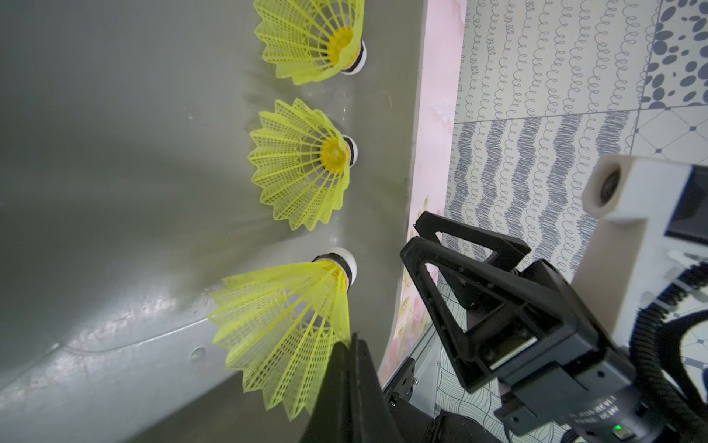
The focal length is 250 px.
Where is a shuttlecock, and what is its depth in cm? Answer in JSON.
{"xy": [308, 33], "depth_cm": 15.4}
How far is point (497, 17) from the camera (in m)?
0.486
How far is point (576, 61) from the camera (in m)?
0.424
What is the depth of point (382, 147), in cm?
19.3
